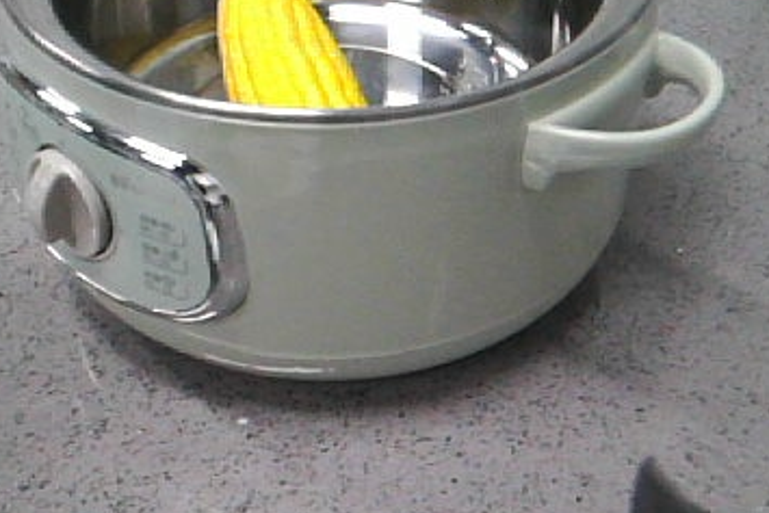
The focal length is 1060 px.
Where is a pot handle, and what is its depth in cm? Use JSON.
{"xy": [555, 148], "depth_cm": 32.2}
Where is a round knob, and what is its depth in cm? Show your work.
Position in the image: (63, 202)
Edge pixels: (30, 166), (101, 251)
Size in the image = √((101 - 30)² + (251 - 166)²) = 111 px
True size ≈ 3.6 cm
Depth = focal length · true size / size in the image = 1060 · 3.6 / 111 = 34.4 cm
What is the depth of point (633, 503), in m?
0.12
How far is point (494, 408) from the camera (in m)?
0.40
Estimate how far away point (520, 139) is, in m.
0.32
